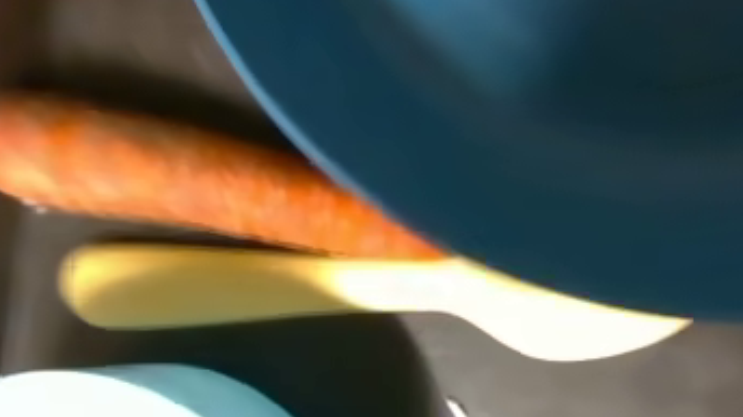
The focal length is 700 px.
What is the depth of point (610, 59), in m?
0.146
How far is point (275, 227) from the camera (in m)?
0.153
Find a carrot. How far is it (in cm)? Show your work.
Location: (83, 158)
Opposite edges: (195, 224), (213, 136)
Size in the image = sqrt((213 - 195)**2 + (224 - 136)**2) = 90 px
Physical size ~ 2.0 cm
Depth = focal length * physical size / size in the image = 700 * 2.0 / 90 = 15.6 cm
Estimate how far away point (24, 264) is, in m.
0.194
